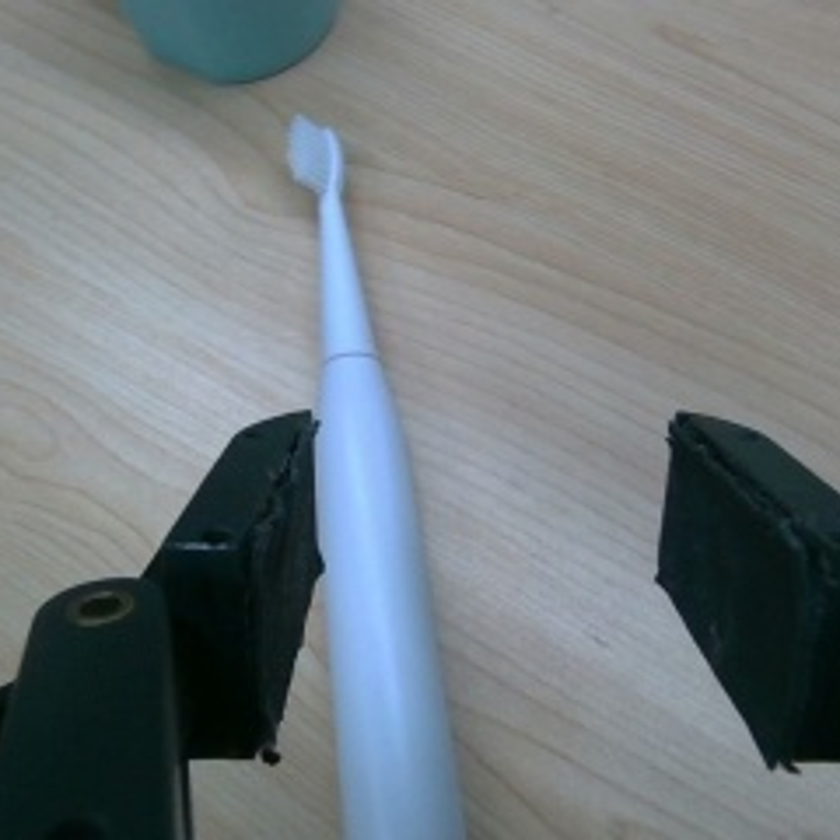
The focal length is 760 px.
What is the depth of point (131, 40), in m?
0.264
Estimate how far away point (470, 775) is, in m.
0.173
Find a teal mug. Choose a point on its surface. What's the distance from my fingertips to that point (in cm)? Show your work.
Where the fingertips would meet: pixel (485, 478), depth ≈ 11.2 cm
Teal mug: pixel (232, 40), depth ≈ 23.9 cm
Forward = object depth - fingertip depth = 23.9 - 11.2 = 12.7 cm
Right of the fingertips ≈ -6.9 cm
Down from the fingertips ≈ -12.9 cm
Total distance = sqrt(forward^2 + right^2 + down^2) = sqrt(12.7^2 + (-6.9)^2 + (-12.9)^2) = 19.4 cm
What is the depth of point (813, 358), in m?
0.209
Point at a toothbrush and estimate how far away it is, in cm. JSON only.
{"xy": [397, 771], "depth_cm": 15.8}
